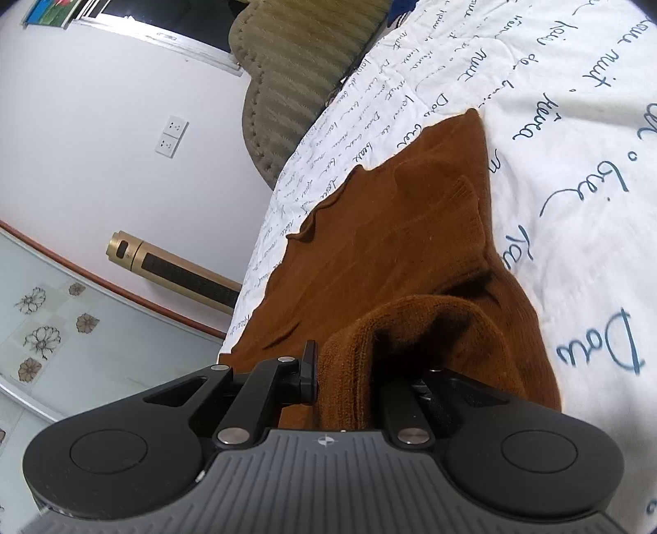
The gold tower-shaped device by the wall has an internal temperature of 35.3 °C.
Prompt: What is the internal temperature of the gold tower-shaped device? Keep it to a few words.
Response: 35.3 °C

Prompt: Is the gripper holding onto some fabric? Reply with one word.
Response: Yes

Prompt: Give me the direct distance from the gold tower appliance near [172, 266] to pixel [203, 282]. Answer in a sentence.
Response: They're about 5.4 in apart.

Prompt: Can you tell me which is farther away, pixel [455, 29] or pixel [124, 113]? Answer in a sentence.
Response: Pixel [124, 113] is farther.

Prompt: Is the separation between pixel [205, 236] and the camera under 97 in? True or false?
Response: True

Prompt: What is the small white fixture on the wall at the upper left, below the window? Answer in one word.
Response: Outlet

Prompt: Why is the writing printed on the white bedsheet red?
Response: It isn't red; it's blue.

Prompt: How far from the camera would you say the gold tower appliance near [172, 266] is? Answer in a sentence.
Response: It's 41.7 in away.

